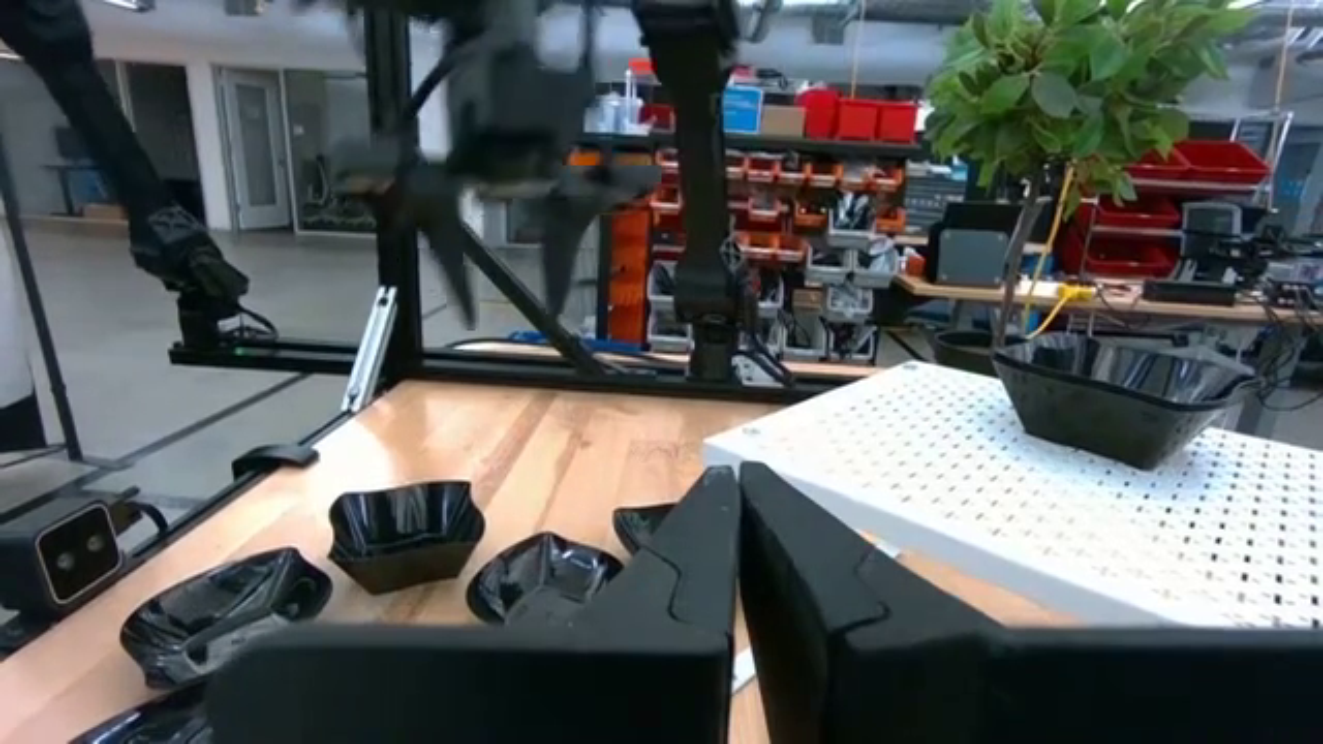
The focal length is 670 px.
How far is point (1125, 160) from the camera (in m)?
0.555
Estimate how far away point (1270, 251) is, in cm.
278.6
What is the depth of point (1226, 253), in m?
3.232
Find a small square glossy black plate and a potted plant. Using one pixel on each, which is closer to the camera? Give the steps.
Small square glossy black plate: at (387, 515), depth ~ 44.1 cm
Potted plant: at (1063, 79), depth ~ 50.3 cm
Comparison: 44.1 < 50.3
Answer: small square glossy black plate
